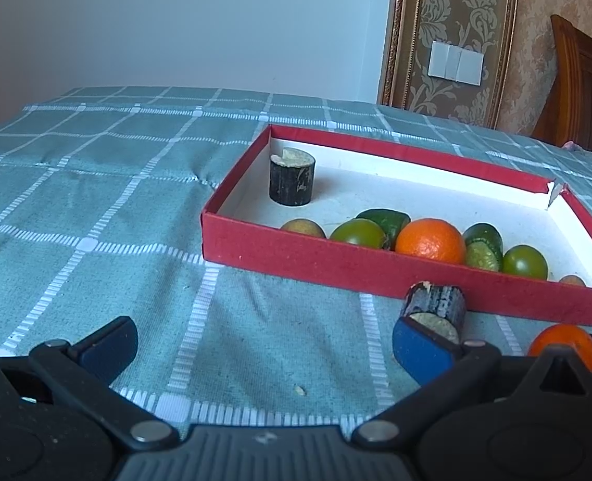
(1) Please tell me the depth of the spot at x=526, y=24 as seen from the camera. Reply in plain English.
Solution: 88.4 cm or so.
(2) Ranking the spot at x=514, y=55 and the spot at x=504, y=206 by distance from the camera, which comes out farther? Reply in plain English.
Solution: The spot at x=514, y=55, it's more distant.
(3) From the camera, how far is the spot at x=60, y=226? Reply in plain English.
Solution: 23.9 cm or so.
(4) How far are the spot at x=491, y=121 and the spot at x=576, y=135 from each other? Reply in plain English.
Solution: 33.9 cm or so.
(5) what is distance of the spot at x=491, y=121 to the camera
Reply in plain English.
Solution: Estimated at 96.2 cm.
